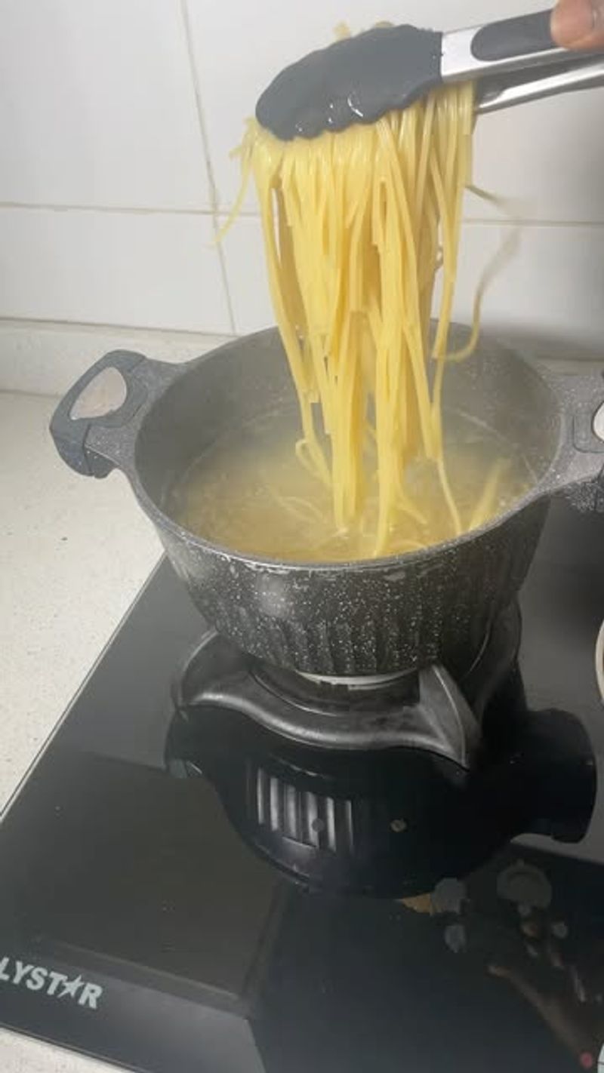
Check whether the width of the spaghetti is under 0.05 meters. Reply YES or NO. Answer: NO
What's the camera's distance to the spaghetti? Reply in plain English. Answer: Close to 0.871 meters.
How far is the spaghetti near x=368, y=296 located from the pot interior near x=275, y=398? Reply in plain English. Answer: Straight line: 0.162 meters.
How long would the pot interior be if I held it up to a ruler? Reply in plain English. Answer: It comes to about 0.237 meters.
